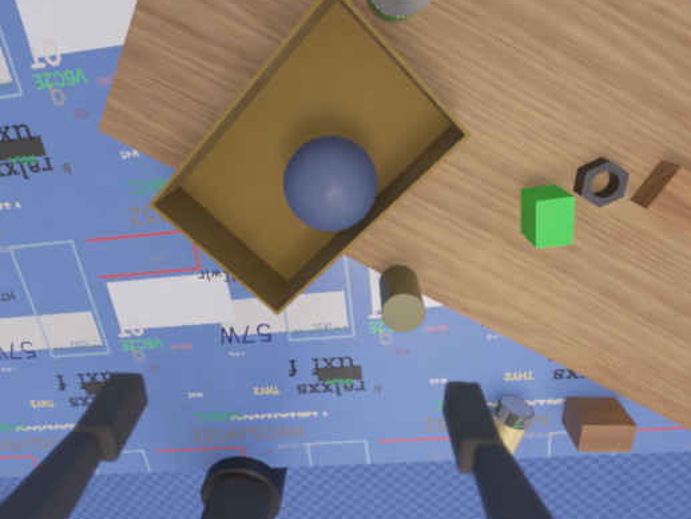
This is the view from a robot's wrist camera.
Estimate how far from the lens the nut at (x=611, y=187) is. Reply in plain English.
Maybe 39.8 centimeters.
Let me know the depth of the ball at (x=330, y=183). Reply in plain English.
33.7 centimeters, roughly.
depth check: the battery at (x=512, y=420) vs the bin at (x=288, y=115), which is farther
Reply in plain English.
The battery, by depth.
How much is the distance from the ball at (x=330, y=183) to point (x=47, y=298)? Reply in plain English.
Roughly 31.9 centimeters in a straight line.
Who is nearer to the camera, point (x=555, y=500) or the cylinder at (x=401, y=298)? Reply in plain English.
Should be the cylinder at (x=401, y=298).
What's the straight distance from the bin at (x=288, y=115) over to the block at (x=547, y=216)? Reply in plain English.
The distance is about 21.4 centimeters.
